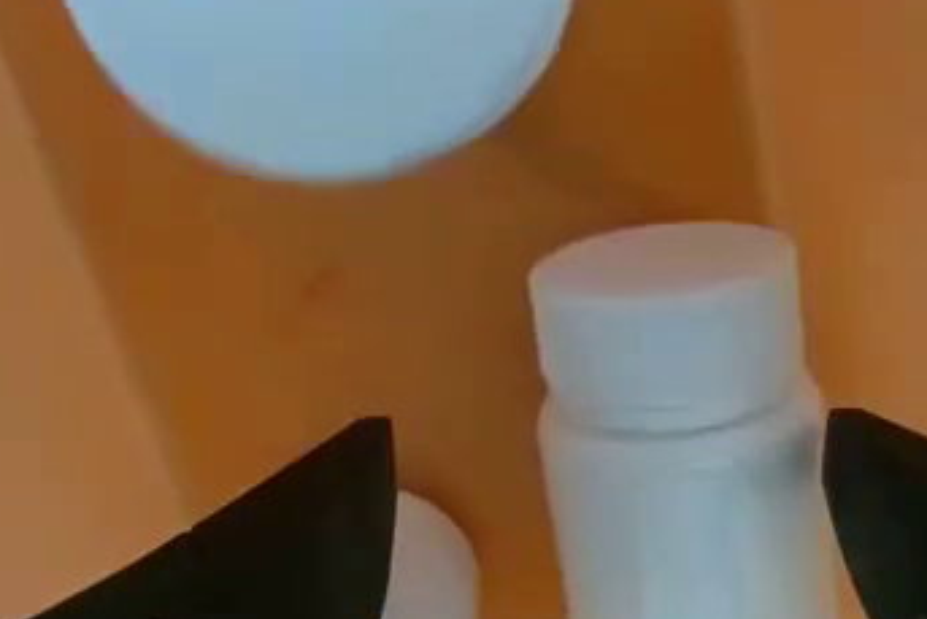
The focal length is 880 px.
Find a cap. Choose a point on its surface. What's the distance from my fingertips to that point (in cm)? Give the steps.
Where the fingertips would meet: pixel (604, 440), depth ≈ 11.0 cm
Cap: pixel (668, 336), depth ≈ 9.7 cm
Forward = object depth - fingertip depth = 9.7 - 11.0 = -1.3 cm
Right of the fingertips ≈ 0.6 cm
Down from the fingertips ≈ -1.4 cm
Straight-line distance = √(forward² + right² + down²) = √((-1.3)² + 0.6² + (-1.4)²) = 2.0 cm
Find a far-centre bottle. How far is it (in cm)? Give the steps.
Position in the image: (682, 414)
Edges: (553, 505), (820, 487)
Size in pixels = √((820 - 553)² + (505 - 487)²) = 268 px
Actual size ≈ 3.2 cm
Depth = focal length · actual size / size in pixels = 880 · 3.2 / 268 = 10.5 cm
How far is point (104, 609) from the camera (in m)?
0.061
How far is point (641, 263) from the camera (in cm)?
11.0
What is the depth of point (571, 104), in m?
0.125
